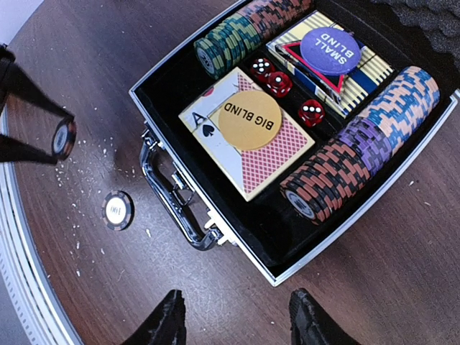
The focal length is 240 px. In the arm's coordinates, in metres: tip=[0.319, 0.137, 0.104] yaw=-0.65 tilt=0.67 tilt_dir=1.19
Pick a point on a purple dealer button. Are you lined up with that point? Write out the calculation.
Purple dealer button: pixel (329, 49)
Where the gripper would land, going straight down: (257, 274)
Gap right in the picture: about 0.064 m
Gap up in the picture: about 0.155 m
Picture right, in the arm's axes = (cos(yaw), sin(yaw)) = (cos(-0.65), sin(-0.65)) = (0.796, -0.605)
Picture up, in the arm's axes = (-sin(yaw), cos(yaw)) = (0.605, 0.796)
Move = gap right * picture right + gap up * picture up = 0.064 * (0.796, -0.605) + 0.155 * (0.605, 0.796) = (0.145, 0.085) m
New position = tip + move = (0.319, 0.137) + (0.145, 0.085) = (0.464, 0.222) m
Length of the move = sqrt(0.145^2 + 0.085^2) = 0.168 m
Lined up (within 0.02 m)? 0.168 >= 0.02, so no
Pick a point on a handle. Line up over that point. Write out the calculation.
Handle: pixel (203, 242)
Where the gripper would land, going straight down: (257, 274)
Gap right in the picture: about -0.042 m
Gap up in the picture: about 0.021 m
Picture right, in the arm's axes = (cos(yaw), sin(yaw)) = (cos(-0.65), sin(-0.65)) = (0.796, -0.605)
Picture up, in the arm's axes = (-sin(yaw), cos(yaw)) = (0.605, 0.796)
Move = gap right * picture right + gap up * picture up = -0.042 * (0.796, -0.605) + 0.021 * (0.605, 0.796) = (-0.021, 0.042) m
New position = tip + move = (0.319, 0.137) + (-0.021, 0.042) = (0.298, 0.179) m
Length of the move = sqrt((-0.021)^2 + 0.042^2) = 0.047 m
Lined up to begin with (within 0.02 m)? 0.047 >= 0.02, so no
